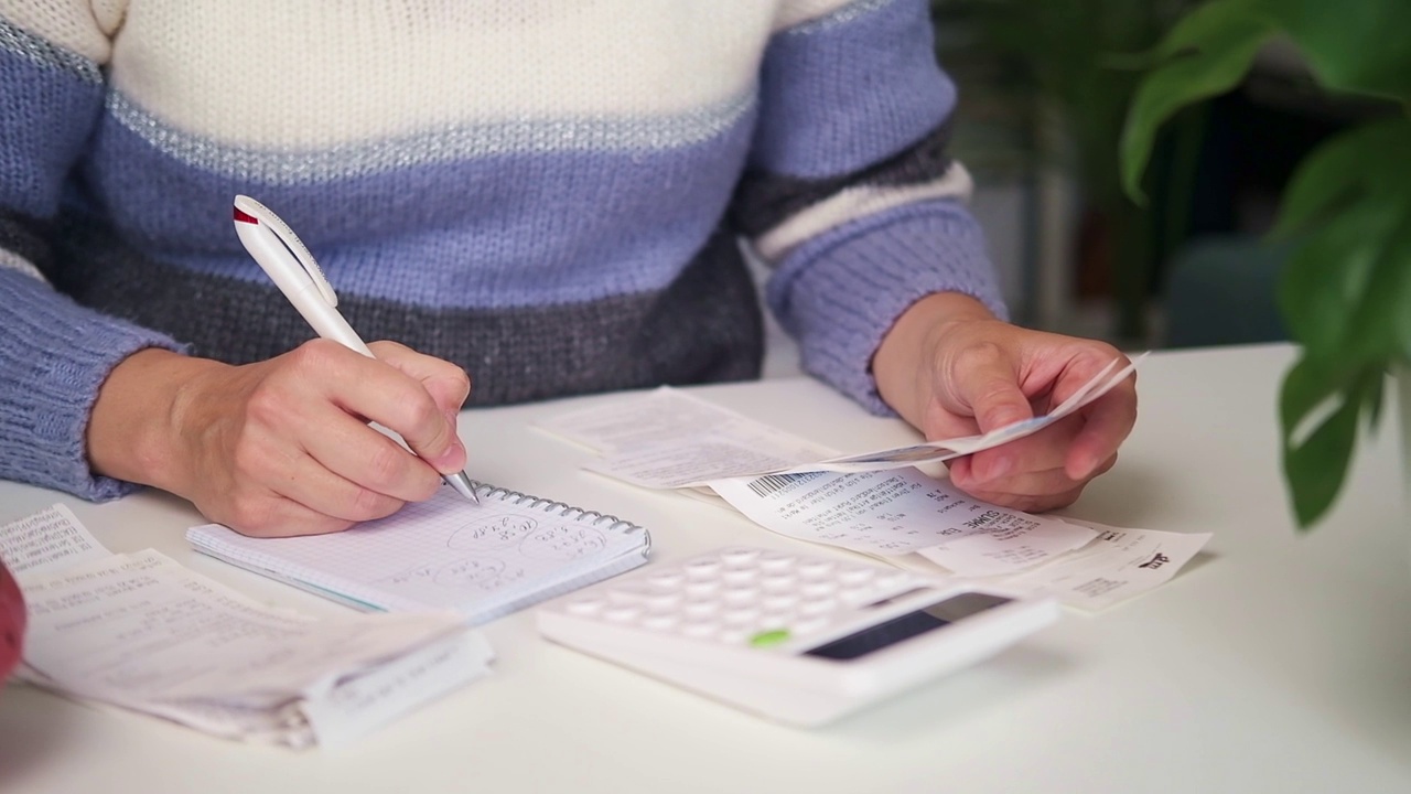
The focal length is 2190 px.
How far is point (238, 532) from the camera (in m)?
0.72
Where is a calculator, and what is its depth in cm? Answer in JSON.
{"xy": [790, 628], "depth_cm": 60.4}
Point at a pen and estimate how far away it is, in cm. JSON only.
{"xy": [307, 288], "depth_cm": 73.9}
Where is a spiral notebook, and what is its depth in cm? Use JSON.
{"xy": [444, 553], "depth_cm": 69.0}
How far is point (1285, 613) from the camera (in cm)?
66.6
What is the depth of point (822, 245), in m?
0.99
